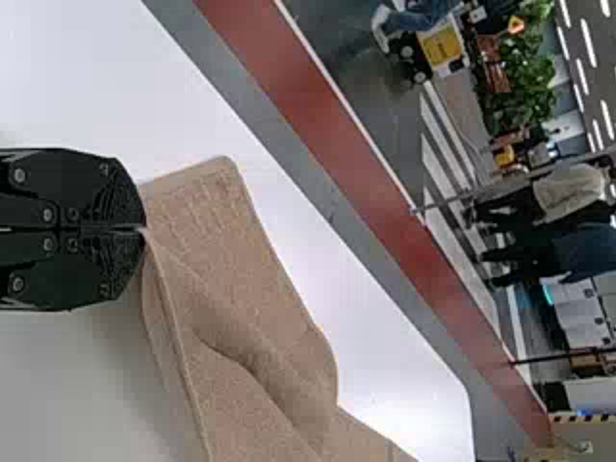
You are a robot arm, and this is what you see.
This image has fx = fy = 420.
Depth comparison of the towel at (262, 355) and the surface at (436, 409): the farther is the surface at (436, 409).
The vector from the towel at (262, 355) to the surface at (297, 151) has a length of 78.8 inches.
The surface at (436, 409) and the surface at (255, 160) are 21.8 inches apart.
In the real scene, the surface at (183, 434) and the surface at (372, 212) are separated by 107.0 inches, point to point.
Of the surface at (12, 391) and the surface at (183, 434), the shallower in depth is the surface at (12, 391).
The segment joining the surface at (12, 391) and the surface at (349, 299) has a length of 17.3 inches.
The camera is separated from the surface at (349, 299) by 23.9 inches.
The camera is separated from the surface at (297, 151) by 91.2 inches.
